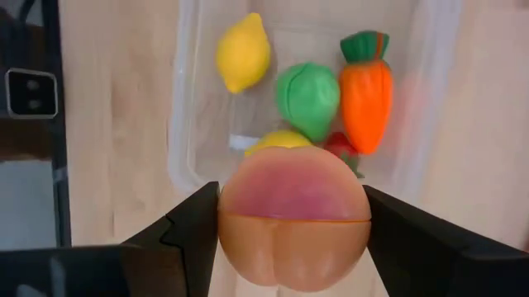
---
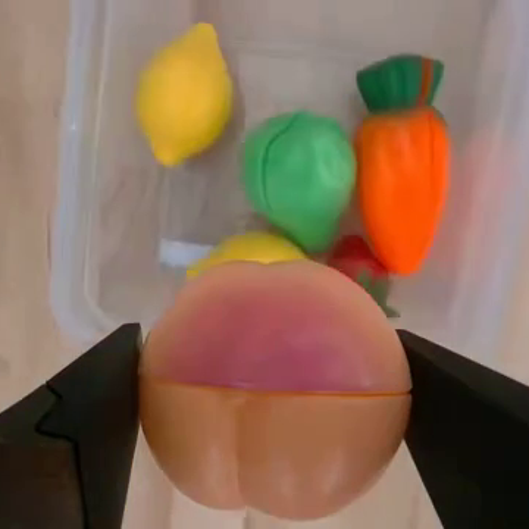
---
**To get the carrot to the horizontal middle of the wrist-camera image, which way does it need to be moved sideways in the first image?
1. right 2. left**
2

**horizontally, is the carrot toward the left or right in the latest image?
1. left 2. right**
2

